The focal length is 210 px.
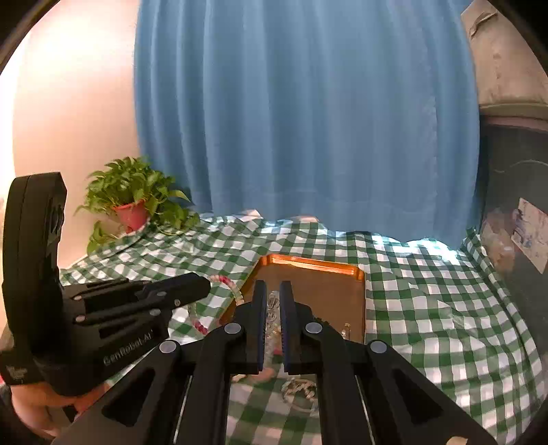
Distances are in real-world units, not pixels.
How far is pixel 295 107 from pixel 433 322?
64.0 cm

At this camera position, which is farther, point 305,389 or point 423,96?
point 423,96

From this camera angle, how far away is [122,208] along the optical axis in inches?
23.49

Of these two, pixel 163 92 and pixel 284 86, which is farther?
pixel 163 92

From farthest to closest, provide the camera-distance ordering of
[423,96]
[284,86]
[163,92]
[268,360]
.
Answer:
1. [163,92]
2. [284,86]
3. [423,96]
4. [268,360]

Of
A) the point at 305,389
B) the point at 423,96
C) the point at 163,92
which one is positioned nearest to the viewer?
the point at 305,389

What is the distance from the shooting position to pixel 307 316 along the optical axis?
0.084 metres

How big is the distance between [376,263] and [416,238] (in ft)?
0.559

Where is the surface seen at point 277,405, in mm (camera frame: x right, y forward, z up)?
(6, 213, -234)

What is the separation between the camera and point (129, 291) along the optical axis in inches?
5.35

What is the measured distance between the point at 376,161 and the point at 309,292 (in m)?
0.366

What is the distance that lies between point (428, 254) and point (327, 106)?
0.498 metres

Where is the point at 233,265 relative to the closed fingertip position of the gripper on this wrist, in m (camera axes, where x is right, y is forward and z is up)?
(-0.100, 0.378, -0.044)

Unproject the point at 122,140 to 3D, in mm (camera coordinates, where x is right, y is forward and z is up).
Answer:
(-661, 682, 404)

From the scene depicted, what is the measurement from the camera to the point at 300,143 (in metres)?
0.590

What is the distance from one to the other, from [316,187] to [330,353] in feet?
2.014

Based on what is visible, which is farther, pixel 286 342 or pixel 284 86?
pixel 284 86

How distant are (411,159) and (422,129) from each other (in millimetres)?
85

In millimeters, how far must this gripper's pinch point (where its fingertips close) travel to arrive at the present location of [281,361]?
218

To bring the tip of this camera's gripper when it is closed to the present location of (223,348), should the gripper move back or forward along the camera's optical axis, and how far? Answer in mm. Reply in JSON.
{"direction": "back", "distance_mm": 66}

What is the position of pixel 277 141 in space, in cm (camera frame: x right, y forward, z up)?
(1.3, 57.8, 26.8)

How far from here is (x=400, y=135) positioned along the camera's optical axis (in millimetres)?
416

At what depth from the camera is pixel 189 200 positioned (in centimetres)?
75.2

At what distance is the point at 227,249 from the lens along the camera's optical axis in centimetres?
58.0

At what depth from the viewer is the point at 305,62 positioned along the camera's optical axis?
452 millimetres

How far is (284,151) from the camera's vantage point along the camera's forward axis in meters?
0.597

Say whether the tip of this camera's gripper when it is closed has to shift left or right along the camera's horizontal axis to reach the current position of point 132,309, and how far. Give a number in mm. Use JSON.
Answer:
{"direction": "left", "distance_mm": 81}
